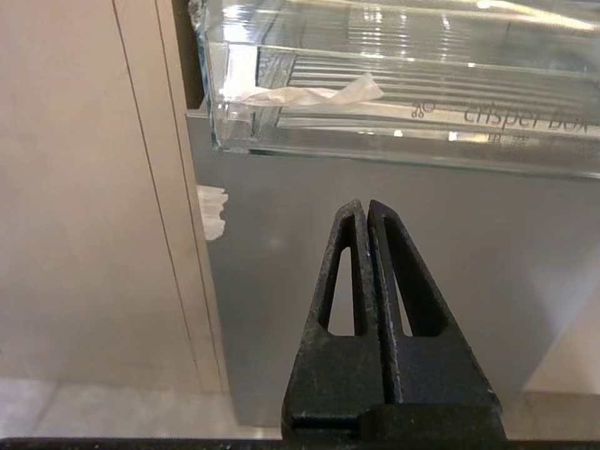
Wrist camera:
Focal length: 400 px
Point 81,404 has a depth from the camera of 101 centimetres.
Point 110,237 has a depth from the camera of 74 centimetres.
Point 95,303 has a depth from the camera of 85 centimetres.
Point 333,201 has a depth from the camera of 54 centimetres.
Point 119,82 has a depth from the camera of 56 centimetres.
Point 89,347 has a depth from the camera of 95 centimetres.
